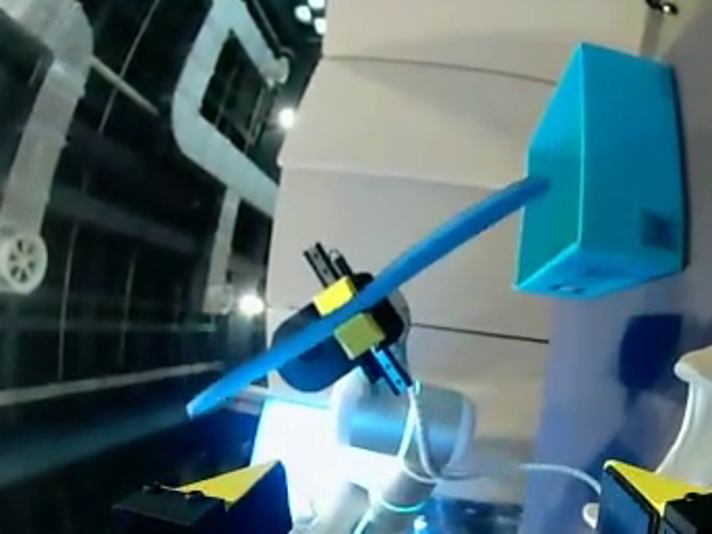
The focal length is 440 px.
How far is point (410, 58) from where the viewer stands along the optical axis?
2214mm

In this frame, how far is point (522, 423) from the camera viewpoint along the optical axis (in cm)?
194.9

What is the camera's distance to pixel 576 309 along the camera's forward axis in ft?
2.584

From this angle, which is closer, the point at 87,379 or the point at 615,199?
the point at 615,199

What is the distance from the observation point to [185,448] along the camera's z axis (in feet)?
19.381

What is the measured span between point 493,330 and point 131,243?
174.08 inches

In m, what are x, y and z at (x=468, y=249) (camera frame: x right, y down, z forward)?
(0.509, -0.083, 1.937)

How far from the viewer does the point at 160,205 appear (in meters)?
5.084

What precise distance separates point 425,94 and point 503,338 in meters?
1.303

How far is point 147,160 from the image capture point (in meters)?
4.720

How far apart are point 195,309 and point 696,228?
250.55 inches

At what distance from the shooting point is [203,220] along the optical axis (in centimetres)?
596.9

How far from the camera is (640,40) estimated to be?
6.033 ft

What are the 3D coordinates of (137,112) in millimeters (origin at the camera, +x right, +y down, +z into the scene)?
(-2569, -1776, 4355)

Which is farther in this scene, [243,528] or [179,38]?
[179,38]

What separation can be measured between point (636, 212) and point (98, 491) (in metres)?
6.080

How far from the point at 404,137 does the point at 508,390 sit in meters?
1.324

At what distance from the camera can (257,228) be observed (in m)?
6.837

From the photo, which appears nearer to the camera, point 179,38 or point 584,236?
point 584,236

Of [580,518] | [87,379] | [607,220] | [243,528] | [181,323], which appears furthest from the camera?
[181,323]

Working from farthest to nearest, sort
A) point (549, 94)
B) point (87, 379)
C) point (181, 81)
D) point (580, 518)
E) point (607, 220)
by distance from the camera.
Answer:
point (181, 81)
point (87, 379)
point (549, 94)
point (580, 518)
point (607, 220)

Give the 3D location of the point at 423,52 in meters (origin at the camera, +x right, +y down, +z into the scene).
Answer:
(0.317, -1.185, 2.182)

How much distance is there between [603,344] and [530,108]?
1.773 meters
